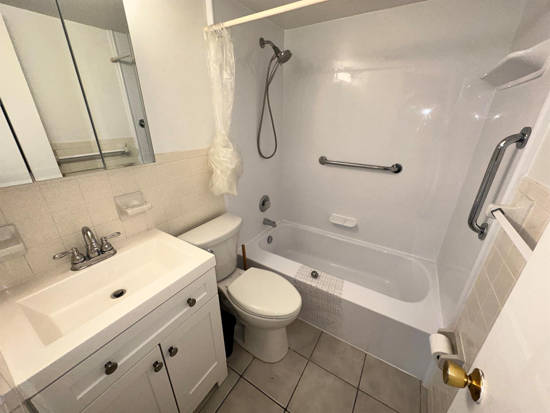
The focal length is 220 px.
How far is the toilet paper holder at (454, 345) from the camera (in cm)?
97.7
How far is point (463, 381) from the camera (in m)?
0.456
